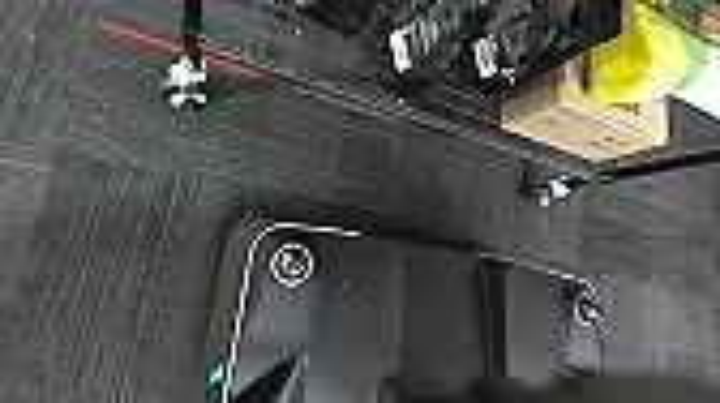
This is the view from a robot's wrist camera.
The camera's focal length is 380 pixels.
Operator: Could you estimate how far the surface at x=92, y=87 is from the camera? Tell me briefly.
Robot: 0.68m from the camera.
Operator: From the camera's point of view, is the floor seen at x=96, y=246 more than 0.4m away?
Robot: yes
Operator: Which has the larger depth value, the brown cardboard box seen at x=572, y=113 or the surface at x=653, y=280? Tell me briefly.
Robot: The farther one is the surface at x=653, y=280.
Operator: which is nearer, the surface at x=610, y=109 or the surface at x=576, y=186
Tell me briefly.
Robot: That would be the surface at x=610, y=109.
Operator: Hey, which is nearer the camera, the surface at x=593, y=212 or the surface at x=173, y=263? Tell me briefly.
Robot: The closer one is the surface at x=173, y=263.
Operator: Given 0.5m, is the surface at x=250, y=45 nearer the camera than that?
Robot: no
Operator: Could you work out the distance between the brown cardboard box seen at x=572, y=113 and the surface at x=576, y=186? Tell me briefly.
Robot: They're about 0.35m apart.
